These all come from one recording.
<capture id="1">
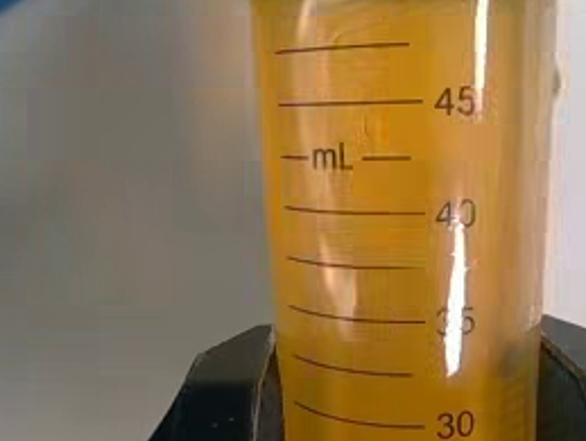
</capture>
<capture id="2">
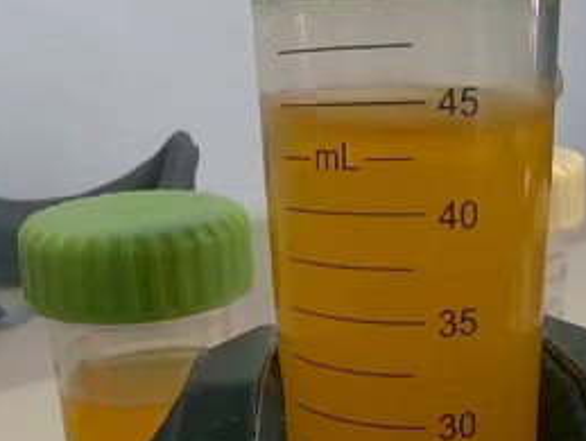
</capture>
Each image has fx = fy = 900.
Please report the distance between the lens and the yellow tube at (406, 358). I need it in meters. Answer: 0.078
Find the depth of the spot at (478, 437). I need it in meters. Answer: 0.080
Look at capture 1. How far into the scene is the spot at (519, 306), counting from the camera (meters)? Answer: 0.081
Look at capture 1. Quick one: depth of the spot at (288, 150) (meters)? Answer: 0.083
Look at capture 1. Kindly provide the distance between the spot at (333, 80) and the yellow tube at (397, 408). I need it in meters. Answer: 0.030
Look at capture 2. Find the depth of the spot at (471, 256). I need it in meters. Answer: 0.077
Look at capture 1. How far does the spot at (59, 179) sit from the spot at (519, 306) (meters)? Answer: 0.084
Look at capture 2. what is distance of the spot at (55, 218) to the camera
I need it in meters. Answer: 0.168
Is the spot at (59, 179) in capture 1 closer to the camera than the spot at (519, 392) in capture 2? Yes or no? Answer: no
